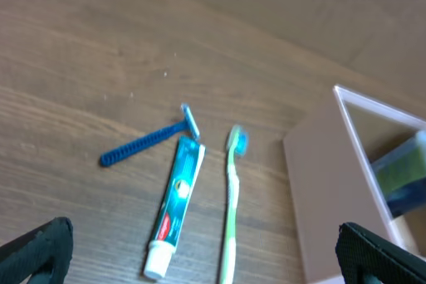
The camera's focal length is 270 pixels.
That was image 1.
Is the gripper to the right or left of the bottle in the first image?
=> left
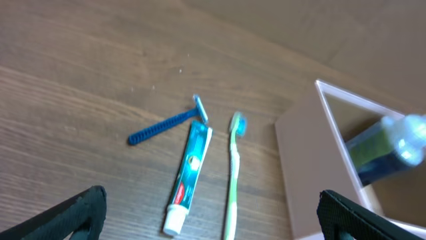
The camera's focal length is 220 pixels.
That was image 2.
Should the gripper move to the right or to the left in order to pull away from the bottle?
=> left
